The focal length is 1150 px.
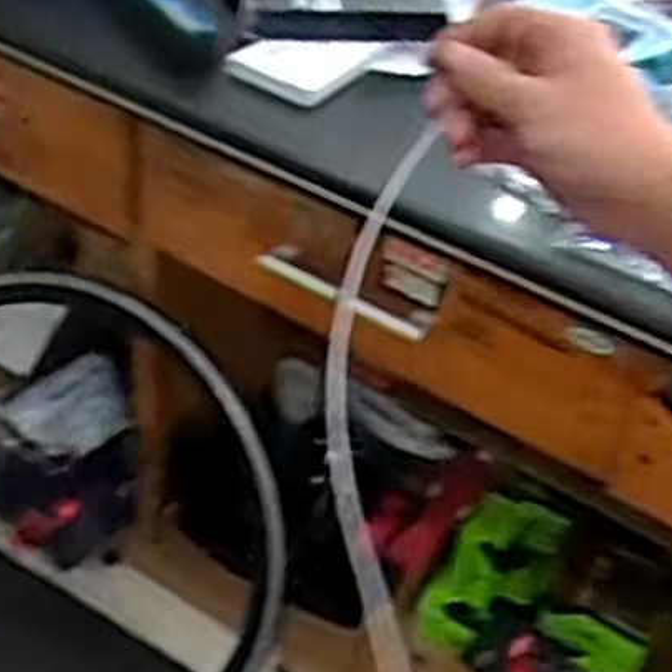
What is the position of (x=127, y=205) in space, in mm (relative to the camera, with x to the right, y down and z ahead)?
(-236, -148, 1278)

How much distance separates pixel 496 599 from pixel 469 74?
1.122 metres

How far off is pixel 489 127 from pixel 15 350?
1110mm

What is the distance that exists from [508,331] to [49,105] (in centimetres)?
57.1

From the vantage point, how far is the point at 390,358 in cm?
112.9

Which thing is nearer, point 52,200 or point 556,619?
point 52,200

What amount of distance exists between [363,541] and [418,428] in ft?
0.736

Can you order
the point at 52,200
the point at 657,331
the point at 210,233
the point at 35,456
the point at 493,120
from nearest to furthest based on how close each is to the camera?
1. the point at 493,120
2. the point at 657,331
3. the point at 210,233
4. the point at 52,200
5. the point at 35,456

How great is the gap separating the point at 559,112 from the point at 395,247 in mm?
533

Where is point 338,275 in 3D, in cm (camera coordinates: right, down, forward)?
(0.2, -5.9, 111.7)

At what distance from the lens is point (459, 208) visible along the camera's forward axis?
0.950 meters

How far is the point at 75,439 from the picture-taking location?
152.4cm

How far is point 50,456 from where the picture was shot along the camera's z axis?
5.044ft

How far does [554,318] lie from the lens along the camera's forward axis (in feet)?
3.275

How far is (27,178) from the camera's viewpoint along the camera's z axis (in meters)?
1.358

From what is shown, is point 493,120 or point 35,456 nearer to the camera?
point 493,120

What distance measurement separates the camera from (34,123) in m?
1.290

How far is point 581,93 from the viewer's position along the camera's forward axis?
0.510 meters

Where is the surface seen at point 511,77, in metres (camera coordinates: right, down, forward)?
(0.084, -0.124, 0.550)

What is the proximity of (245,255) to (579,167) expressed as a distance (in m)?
0.702

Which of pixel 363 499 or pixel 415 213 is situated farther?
pixel 363 499

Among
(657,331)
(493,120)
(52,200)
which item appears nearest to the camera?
(493,120)

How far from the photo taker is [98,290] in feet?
4.533
